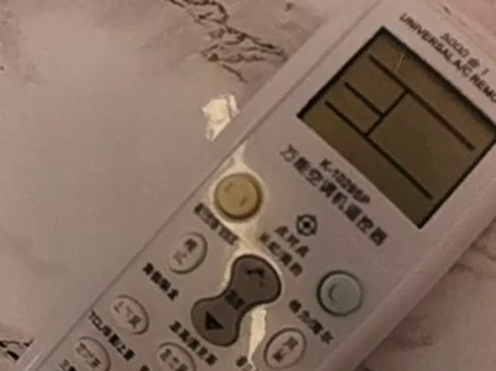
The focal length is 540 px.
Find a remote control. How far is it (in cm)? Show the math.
Pixel: (395, 136)
Edge pixels: (195, 190), (369, 353)
Size in the image = √((369 − 195)² + (353 − 190)²) = 238 px
True size ≈ 4.4 cm
Distance from the camera = focal length × true size ÷ size in the image = 540 × 4.4 ÷ 238 = 10.0 cm
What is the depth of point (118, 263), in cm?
10.3
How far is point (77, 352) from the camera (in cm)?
10.1
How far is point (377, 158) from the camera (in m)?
0.095
